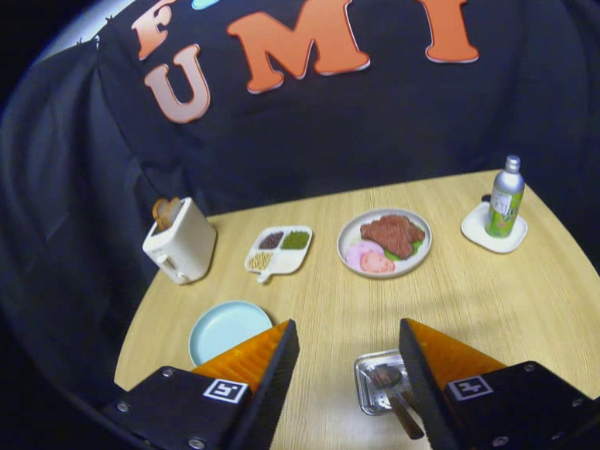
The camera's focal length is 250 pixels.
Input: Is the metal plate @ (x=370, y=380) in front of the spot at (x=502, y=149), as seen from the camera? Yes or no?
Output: yes
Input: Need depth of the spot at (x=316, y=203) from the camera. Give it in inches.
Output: It's about 31.3in away.
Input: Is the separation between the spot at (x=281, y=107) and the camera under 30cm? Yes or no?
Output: no
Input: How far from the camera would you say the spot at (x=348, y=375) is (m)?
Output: About 0.336m.
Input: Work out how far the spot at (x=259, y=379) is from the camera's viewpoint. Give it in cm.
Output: Close to 8.3cm.
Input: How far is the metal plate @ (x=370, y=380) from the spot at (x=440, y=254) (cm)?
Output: Best guess: 32.2cm.
